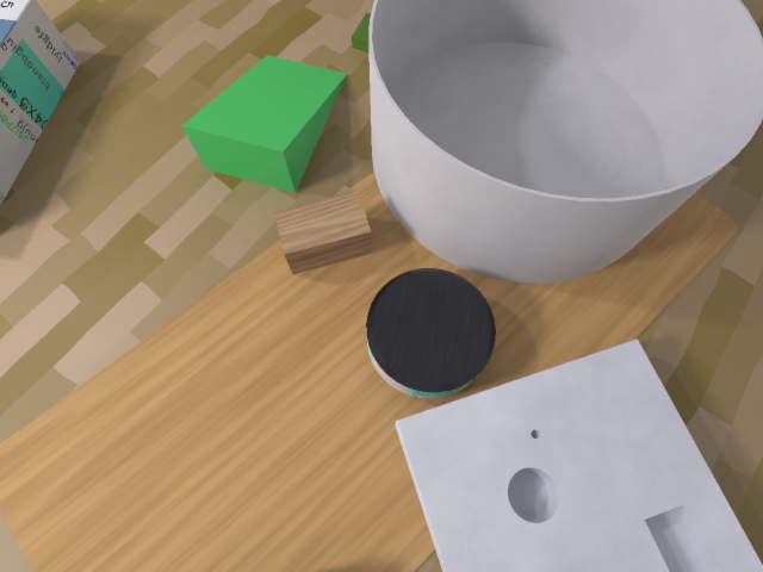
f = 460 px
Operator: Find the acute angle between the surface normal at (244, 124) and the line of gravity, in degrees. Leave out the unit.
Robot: 21
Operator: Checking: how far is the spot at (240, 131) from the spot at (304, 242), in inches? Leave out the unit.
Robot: 4.0
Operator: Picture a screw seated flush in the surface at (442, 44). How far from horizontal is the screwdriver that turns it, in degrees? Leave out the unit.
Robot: 0
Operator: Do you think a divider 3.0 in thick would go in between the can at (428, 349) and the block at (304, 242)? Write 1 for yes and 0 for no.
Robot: 0
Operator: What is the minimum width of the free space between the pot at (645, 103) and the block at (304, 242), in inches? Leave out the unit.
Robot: 0.9
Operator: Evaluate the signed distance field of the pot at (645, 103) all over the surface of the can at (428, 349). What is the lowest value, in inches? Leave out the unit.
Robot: 0.8
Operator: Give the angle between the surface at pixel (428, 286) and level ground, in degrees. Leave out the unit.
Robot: 0
